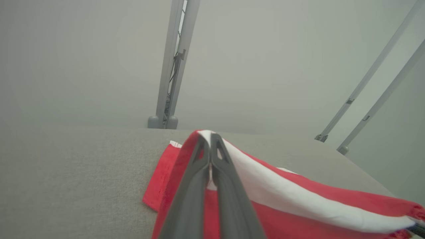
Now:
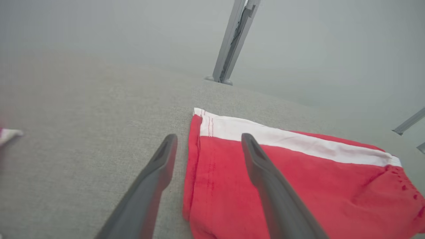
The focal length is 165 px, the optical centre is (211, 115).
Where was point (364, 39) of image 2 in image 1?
[282, 67]
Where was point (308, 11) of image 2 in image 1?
[234, 49]
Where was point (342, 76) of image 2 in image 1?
[272, 98]
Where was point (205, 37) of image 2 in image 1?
[141, 79]
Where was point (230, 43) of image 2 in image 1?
[169, 82]
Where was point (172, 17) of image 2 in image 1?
[101, 62]
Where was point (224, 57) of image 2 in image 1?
[165, 95]
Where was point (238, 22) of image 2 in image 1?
[173, 62]
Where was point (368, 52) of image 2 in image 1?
[287, 77]
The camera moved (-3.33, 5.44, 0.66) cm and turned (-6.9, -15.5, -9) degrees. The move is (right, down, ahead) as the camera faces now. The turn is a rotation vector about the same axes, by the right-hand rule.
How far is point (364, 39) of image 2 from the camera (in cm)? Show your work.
Same point in image 1: (282, 67)
Lens distortion: too large to triangulate
Estimated depth: about 54.4 cm
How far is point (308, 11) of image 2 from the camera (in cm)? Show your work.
Same point in image 1: (234, 49)
Lens distortion: too large to triangulate
Estimated depth: about 49.8 cm
